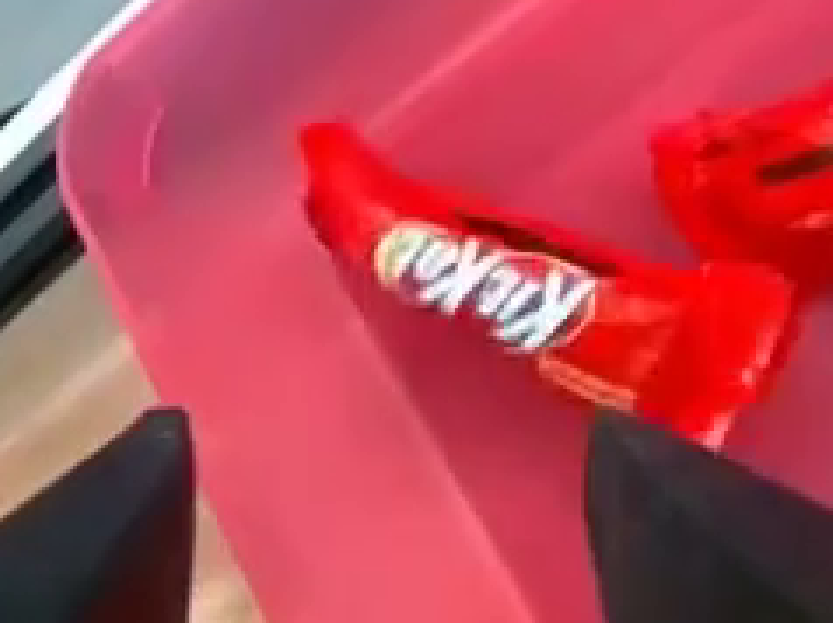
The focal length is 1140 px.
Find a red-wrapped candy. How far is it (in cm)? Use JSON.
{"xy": [656, 337], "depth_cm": 16.8}
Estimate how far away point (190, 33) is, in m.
0.178
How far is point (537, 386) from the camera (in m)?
0.206
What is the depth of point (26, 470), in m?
0.263
